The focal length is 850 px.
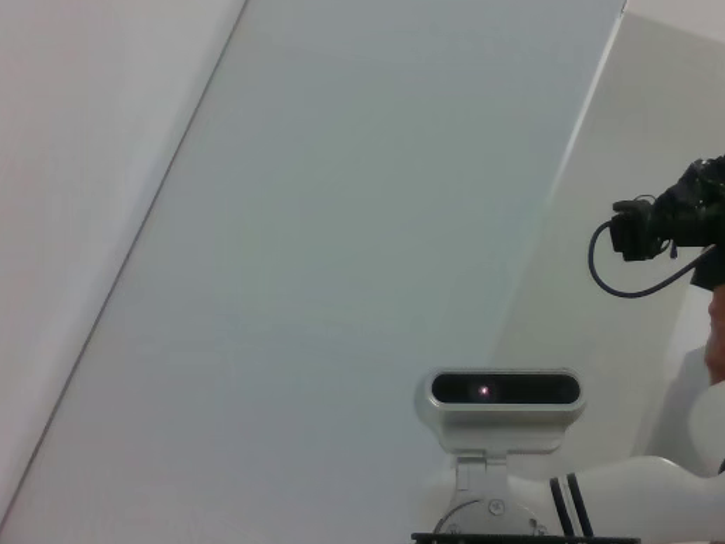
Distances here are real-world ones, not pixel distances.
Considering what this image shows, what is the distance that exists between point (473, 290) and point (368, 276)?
104 mm

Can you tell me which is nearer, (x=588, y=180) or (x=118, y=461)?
(x=118, y=461)

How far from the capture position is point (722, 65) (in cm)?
188.2

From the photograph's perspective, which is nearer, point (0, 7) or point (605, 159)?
point (0, 7)

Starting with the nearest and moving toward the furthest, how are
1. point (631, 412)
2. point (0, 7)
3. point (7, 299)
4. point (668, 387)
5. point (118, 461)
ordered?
point (0, 7) < point (7, 299) < point (118, 461) < point (631, 412) < point (668, 387)

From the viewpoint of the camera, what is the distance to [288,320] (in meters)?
0.84

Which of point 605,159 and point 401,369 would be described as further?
point 605,159

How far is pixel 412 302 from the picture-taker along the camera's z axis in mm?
832

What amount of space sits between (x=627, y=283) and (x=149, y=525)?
4.157 feet

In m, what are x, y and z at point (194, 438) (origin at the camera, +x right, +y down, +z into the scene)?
(-0.162, 0.160, 0.829)

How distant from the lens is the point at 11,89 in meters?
0.62

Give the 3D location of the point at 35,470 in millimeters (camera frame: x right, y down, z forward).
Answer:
(-315, 192, 842)

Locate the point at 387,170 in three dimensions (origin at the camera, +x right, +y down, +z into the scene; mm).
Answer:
(25, -103, 861)

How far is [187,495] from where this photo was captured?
0.82m

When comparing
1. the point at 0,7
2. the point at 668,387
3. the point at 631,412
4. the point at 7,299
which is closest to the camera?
the point at 0,7

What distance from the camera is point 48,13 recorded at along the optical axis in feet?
2.06

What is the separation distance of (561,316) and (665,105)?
52.7cm

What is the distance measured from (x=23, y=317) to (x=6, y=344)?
0.084ft

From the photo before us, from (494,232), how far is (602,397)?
1.03 meters

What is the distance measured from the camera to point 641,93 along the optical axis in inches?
74.52

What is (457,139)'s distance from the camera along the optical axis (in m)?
0.86

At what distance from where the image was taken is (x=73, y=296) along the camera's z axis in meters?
0.80

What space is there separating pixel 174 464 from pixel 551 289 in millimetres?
1166
